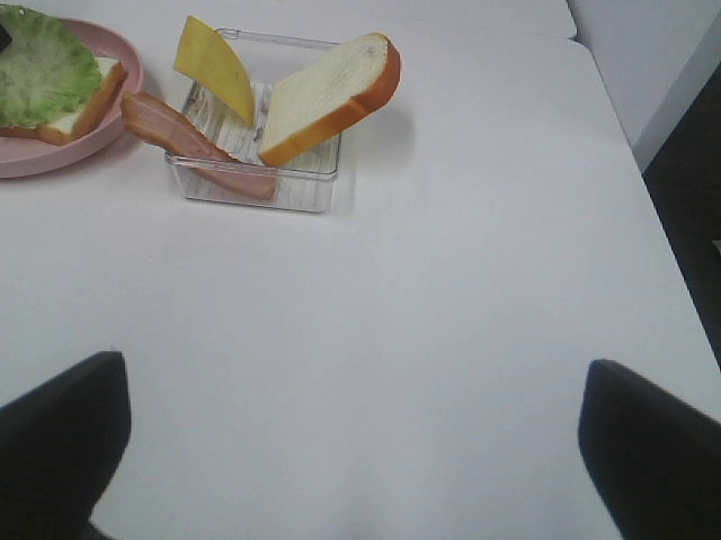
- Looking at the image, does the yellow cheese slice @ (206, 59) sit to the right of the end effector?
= nope
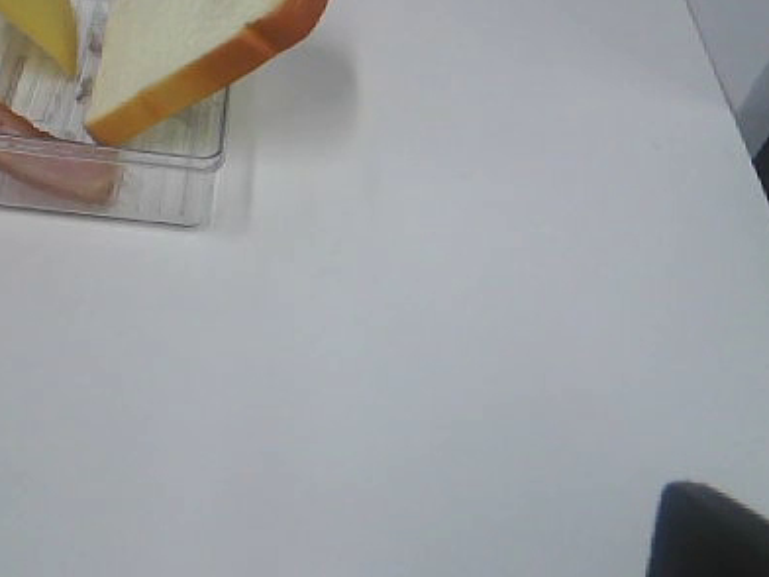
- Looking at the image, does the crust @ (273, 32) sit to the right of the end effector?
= yep
